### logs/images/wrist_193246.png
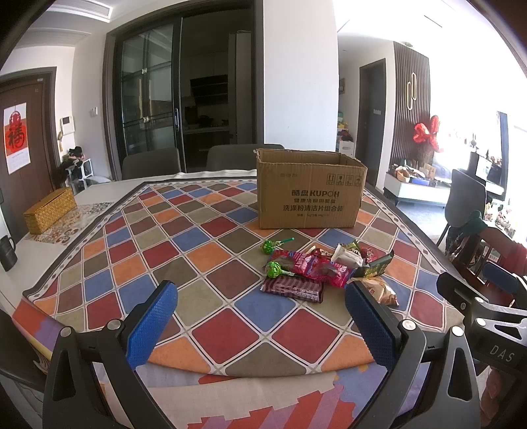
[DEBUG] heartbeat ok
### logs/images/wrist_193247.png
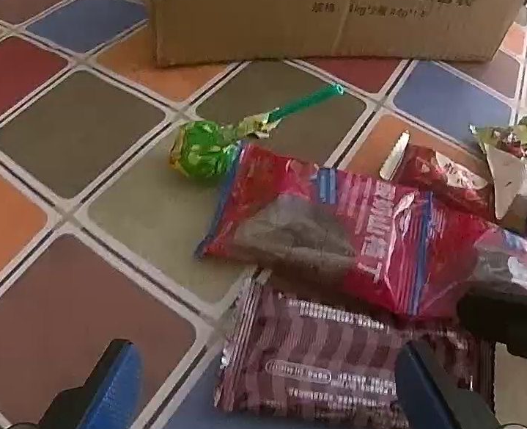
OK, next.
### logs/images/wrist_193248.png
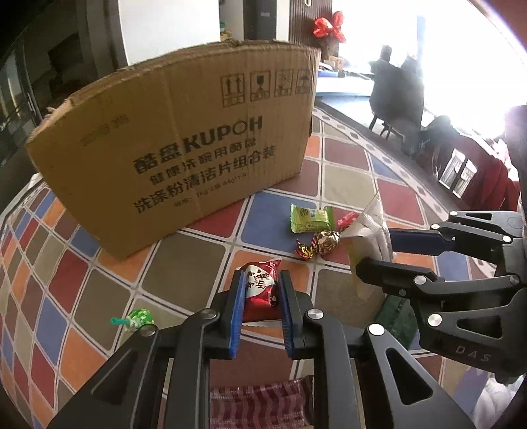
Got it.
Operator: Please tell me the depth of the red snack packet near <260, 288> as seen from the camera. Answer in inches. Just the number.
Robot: 4.5
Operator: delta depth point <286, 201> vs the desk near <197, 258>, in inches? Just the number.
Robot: 1.5
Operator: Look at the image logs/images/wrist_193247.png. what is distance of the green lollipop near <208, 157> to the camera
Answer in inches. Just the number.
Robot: 6.9
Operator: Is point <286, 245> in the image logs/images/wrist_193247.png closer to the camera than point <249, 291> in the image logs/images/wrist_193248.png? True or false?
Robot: false
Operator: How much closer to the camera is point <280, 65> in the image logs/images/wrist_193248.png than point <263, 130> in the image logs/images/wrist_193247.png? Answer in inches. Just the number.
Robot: 3.8
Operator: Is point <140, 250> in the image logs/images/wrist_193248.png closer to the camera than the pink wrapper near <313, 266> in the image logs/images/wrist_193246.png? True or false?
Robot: true
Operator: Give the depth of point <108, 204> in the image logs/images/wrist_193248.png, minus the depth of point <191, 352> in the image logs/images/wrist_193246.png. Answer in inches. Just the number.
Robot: -3.3
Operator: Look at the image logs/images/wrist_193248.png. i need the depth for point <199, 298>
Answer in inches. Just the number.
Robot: 6.1
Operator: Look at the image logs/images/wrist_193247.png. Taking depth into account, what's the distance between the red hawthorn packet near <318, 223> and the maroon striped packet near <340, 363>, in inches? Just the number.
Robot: 1.9
